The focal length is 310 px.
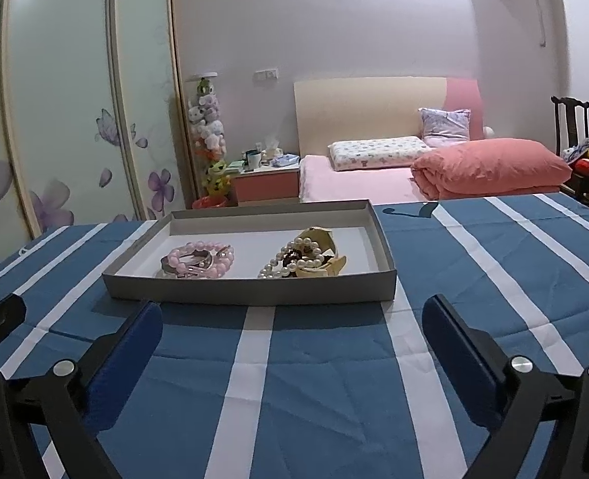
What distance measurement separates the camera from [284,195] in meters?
2.102

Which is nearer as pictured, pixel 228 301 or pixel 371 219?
pixel 228 301

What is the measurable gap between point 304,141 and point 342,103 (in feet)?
1.317

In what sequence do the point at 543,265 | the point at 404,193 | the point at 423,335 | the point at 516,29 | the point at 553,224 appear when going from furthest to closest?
1. the point at 516,29
2. the point at 404,193
3. the point at 553,224
4. the point at 543,265
5. the point at 423,335

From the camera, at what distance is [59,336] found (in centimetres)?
26.4

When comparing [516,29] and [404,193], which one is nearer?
[404,193]

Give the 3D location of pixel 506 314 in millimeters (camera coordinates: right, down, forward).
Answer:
(197, 75, 239)

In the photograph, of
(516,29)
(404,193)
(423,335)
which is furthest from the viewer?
(516,29)

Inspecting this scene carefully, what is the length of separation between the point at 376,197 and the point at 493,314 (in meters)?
1.232

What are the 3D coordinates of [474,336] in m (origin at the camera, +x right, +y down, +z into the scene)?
(0.049, 0.027, 0.073)

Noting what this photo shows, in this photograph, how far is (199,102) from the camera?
1.980 m

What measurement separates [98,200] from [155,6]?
58.92 inches

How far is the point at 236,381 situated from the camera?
0.729ft

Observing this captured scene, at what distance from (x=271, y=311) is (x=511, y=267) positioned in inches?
10.82

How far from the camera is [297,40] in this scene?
1.960m

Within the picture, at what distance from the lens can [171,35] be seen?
1.890 m

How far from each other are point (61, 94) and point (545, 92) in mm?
3500

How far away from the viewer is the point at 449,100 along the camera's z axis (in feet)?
6.581

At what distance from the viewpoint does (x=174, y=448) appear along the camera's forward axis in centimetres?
16.4

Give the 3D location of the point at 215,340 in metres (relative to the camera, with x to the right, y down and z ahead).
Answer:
(-0.071, 0.092, 0.267)

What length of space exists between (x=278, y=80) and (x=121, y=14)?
1.237m

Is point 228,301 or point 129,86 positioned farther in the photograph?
point 129,86

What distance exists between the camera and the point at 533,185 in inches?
40.99
